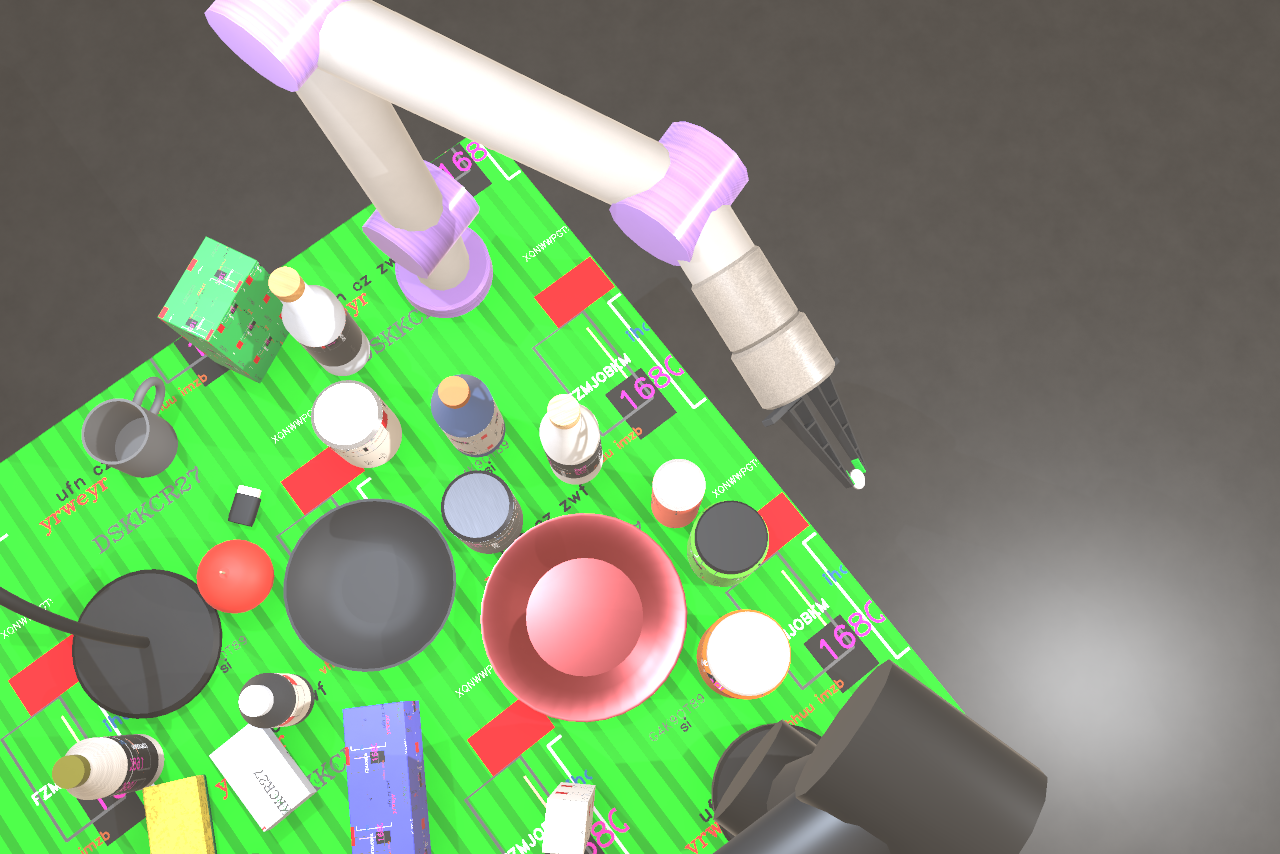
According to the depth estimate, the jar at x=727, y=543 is 116 centimetres from the camera.
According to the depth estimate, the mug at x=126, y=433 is 131 centimetres from the camera.
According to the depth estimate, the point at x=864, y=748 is 72 centimetres from the camera.
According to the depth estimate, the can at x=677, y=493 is 116 centimetres from the camera.
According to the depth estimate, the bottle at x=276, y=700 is 115 centimetres from the camera.
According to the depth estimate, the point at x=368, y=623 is 126 centimetres from the camera.
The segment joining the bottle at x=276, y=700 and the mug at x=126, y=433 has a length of 37 centimetres.
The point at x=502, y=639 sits 125 centimetres from the camera.
